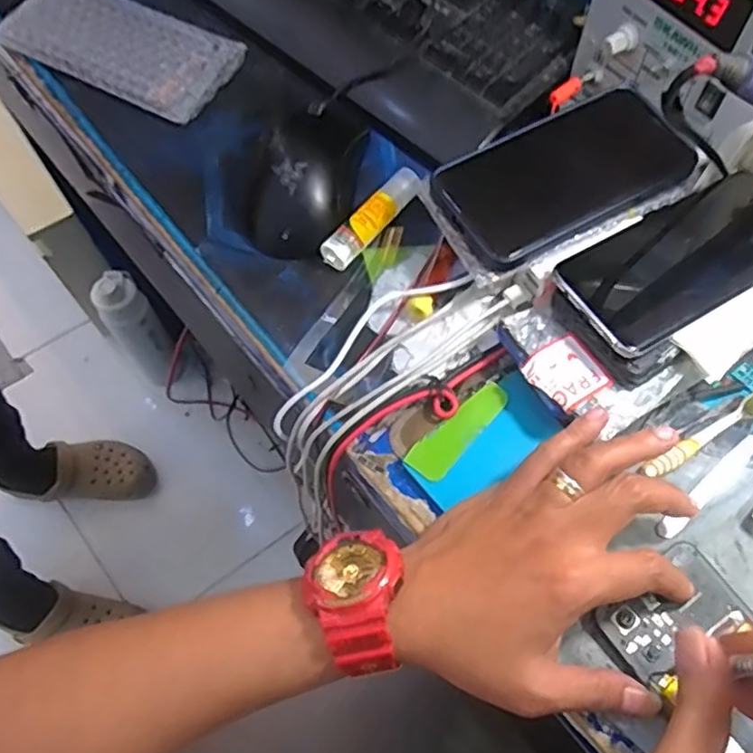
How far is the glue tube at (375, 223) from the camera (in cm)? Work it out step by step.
Edge pixels: (416, 173), (326, 264)
Physical size ≈ 8.6 cm
Apparent size = √((416 − 326)² + (264 − 173)²) = 128 px
Focal length ≈ 650 px
Depth = focal length × physical size / apparent size = 650 × 8.6 / 128 = 43.7 cm
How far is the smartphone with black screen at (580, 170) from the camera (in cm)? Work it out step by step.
Edge pixels: (443, 234), (674, 128)
Physical size ≈ 15.8 cm
Apparent size = √((674 − 443)² + (234 − 128)²) = 254 px
Depth = focal length × physical size / apparent size = 650 × 15.8 / 254 = 40.4 cm
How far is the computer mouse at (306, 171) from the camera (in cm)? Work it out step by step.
Edge pixels: (327, 100), (278, 259)
Physical size ≈ 11.0 cm
Apparent size = √((327 − 278)² + (259 − 100)²) = 166 px
Depth = focal length × physical size / apparent size = 650 × 11.0 / 166 = 43.1 cm
